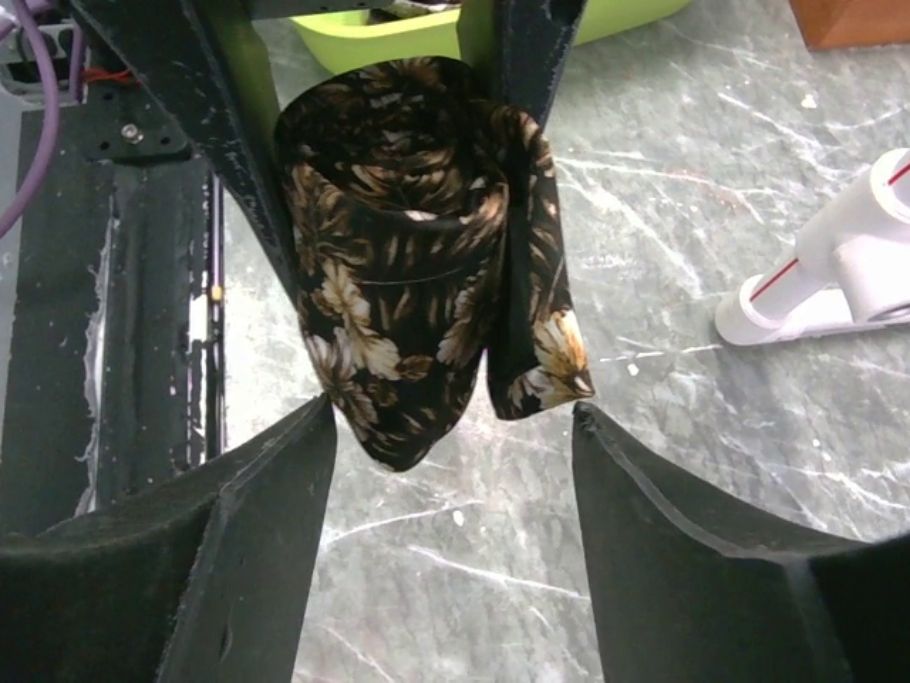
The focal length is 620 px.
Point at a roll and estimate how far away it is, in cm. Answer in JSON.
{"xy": [408, 285], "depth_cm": 11.2}
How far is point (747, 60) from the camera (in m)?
0.472
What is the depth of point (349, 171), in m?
0.129
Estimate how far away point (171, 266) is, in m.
0.399
